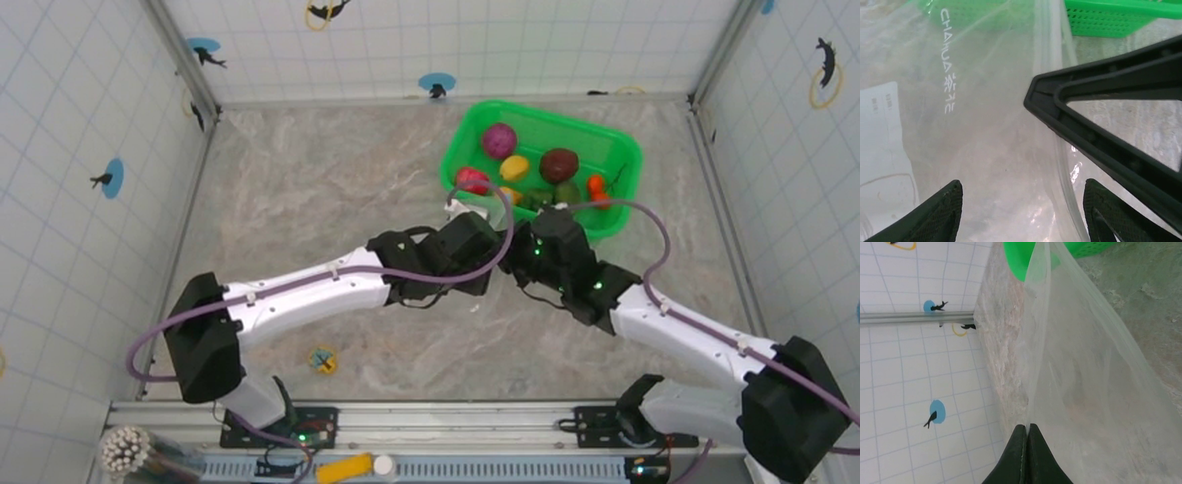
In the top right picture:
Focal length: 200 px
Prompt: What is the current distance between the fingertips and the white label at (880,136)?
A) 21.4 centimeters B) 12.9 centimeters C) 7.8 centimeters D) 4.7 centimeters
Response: A

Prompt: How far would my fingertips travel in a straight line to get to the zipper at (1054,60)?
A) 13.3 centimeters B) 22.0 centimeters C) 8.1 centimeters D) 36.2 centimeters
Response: B

